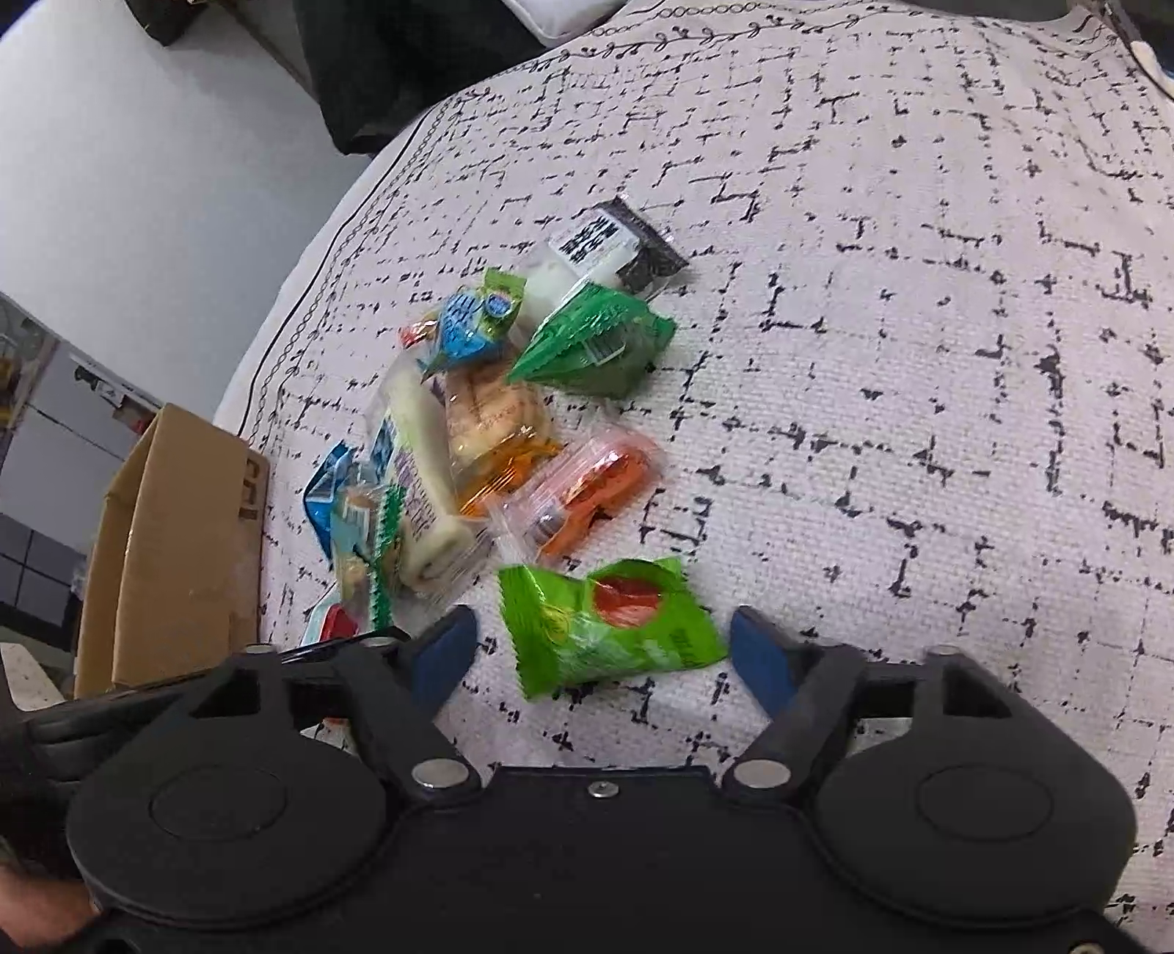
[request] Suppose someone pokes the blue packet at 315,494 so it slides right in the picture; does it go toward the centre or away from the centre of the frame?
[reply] Toward the centre.
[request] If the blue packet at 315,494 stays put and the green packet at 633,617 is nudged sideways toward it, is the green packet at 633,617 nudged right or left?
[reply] Left.
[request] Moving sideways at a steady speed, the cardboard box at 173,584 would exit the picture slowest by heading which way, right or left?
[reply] Right.
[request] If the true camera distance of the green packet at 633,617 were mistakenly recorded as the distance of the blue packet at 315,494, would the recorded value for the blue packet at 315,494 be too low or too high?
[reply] Too low.
